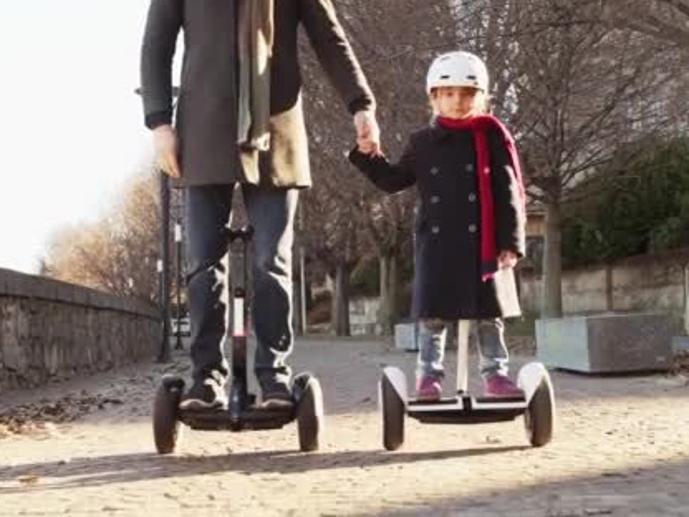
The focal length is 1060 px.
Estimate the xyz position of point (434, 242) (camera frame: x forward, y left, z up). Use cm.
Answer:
(437, -37, 6)

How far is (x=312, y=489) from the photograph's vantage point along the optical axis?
3.47 m

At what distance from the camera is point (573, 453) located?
4.30m

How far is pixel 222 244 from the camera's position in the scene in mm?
4182

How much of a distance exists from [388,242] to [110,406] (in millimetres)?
19750

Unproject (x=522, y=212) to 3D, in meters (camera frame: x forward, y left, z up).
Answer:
(4.37, -0.73, 0.19)

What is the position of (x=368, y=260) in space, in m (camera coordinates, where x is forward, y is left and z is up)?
(37.02, -0.83, -0.09)

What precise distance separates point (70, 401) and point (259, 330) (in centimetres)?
461

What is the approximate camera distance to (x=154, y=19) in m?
4.29

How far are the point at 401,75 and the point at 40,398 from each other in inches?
310

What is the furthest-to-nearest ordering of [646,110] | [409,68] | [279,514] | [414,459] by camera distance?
1. [646,110]
2. [409,68]
3. [414,459]
4. [279,514]

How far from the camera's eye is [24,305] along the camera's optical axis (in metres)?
10.3

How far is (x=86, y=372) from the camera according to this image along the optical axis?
44.3 ft

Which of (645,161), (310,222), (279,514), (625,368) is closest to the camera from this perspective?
(279,514)

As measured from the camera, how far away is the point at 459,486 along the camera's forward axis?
3.53m

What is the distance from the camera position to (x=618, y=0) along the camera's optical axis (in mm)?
10234

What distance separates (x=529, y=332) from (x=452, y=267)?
20998 mm

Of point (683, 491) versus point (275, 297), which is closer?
point (683, 491)

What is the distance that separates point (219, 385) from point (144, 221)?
41.9m

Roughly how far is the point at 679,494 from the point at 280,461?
1.51 metres

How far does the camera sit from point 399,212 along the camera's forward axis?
24.3m

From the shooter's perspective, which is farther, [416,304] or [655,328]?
[655,328]

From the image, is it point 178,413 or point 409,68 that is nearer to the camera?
point 178,413
